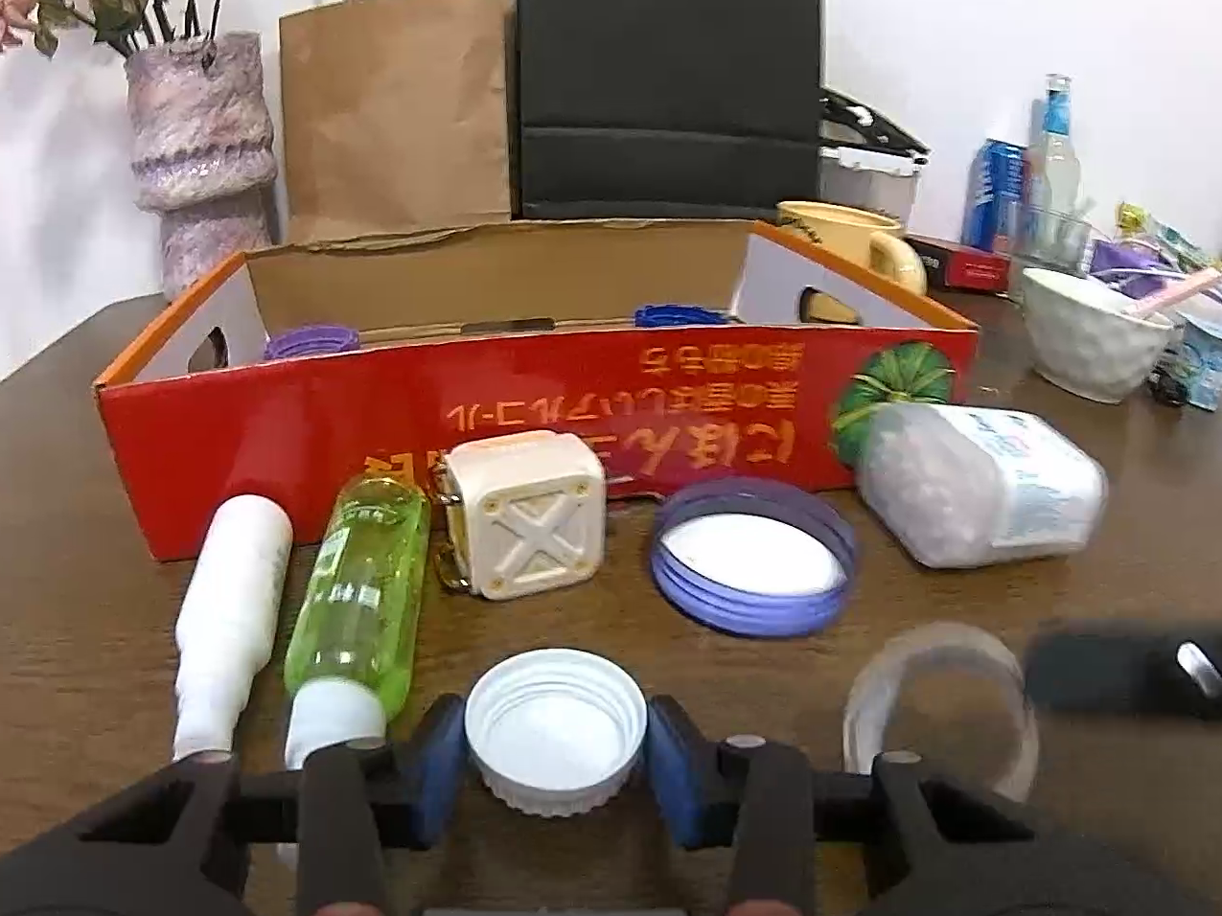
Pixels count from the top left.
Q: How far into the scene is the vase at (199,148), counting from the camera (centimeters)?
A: Roughly 46cm.
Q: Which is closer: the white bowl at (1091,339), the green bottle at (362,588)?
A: The green bottle.
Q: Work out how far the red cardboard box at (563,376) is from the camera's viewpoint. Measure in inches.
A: Roughly 9in.
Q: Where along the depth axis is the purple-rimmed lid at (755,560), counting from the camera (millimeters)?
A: Roughly 220mm.
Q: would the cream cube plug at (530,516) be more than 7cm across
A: No.
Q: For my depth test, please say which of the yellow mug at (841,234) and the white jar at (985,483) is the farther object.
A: The yellow mug.
